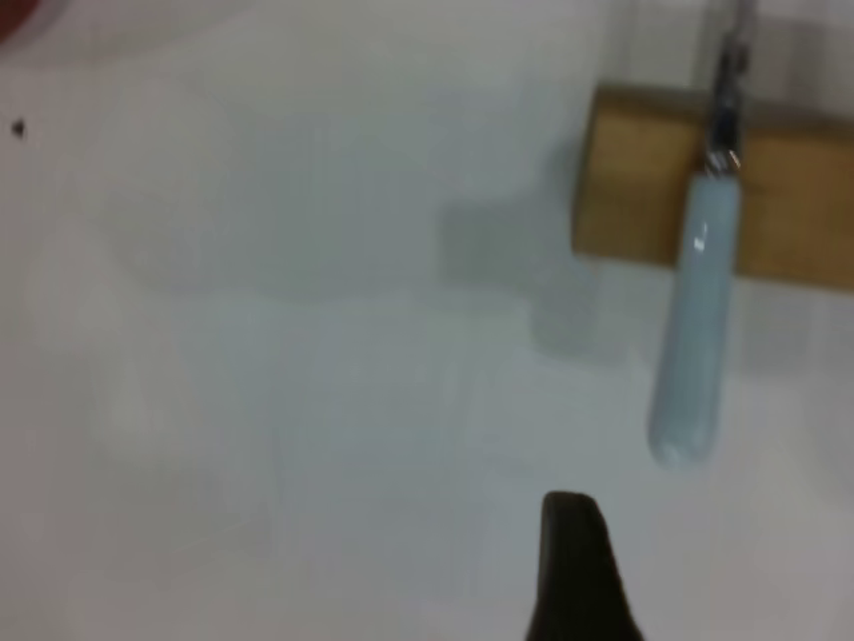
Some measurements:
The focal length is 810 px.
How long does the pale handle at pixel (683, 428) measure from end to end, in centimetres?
6.2 centimetres.
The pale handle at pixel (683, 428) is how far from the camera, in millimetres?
175 millimetres.
